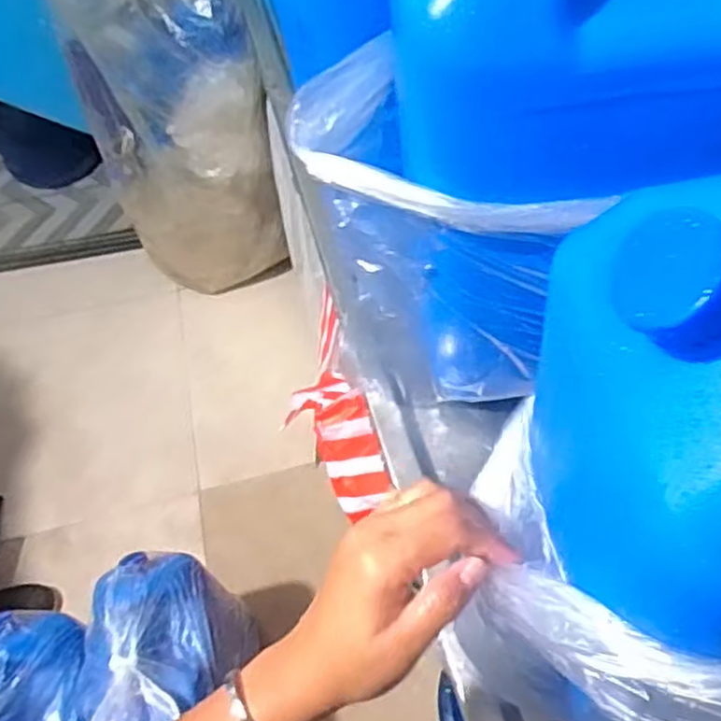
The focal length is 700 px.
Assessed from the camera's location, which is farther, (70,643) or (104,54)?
(104,54)

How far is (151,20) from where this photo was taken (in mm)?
1391

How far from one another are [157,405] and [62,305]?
0.384 m

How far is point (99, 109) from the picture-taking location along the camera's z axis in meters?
1.558

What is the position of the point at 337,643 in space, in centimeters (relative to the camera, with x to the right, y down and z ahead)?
(-1.0, 13.3, 32.6)

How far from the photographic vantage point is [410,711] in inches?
53.53

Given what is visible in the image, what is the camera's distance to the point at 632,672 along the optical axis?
265mm

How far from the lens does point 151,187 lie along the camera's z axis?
1.635 meters

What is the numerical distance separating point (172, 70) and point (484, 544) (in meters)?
1.351

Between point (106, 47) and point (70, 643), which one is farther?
point (106, 47)

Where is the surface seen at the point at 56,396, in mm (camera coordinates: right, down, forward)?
(-711, 90, 1780)

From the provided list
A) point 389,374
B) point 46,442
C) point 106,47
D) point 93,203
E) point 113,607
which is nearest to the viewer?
point 389,374

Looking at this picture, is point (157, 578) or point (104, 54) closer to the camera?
point (157, 578)

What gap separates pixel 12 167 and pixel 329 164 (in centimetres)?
218.8

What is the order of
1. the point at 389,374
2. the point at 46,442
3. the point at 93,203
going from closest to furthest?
the point at 389,374 → the point at 46,442 → the point at 93,203

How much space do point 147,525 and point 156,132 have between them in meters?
0.827

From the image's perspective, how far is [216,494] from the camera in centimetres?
155.9

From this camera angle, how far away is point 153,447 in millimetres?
1662

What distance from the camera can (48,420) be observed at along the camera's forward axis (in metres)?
1.746

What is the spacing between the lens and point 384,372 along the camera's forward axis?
25.10 inches

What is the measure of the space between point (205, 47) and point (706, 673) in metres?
1.427

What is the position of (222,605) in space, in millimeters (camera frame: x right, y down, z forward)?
(-213, 391, 1133)

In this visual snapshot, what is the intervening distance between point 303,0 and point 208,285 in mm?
1236
